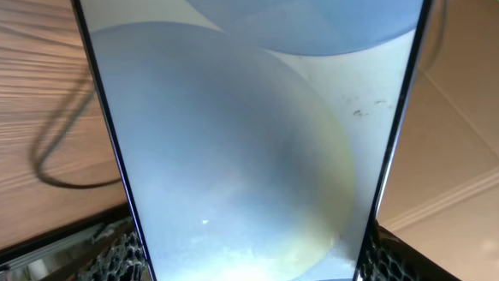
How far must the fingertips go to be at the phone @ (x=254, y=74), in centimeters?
5.7 centimeters

